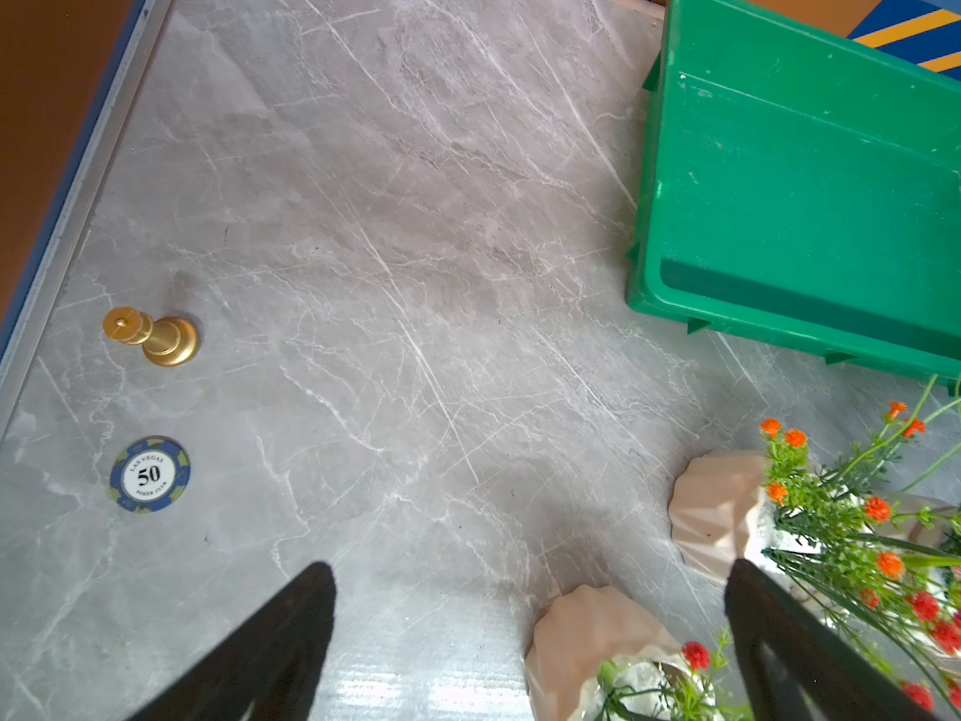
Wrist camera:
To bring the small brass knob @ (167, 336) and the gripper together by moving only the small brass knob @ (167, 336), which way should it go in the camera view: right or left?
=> right
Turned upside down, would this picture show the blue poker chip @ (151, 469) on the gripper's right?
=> yes
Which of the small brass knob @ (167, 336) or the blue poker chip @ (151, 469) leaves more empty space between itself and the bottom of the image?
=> the small brass knob
